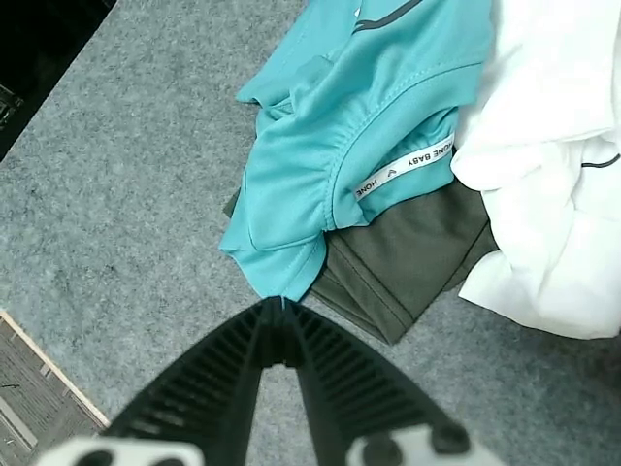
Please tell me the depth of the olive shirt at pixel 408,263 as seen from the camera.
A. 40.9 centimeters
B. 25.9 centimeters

B

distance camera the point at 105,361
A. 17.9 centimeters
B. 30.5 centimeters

B

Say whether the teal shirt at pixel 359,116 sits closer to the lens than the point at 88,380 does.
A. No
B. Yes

B

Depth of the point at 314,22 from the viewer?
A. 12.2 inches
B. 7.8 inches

A

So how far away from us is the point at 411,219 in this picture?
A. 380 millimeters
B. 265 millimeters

B

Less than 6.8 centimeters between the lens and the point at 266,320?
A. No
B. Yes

A

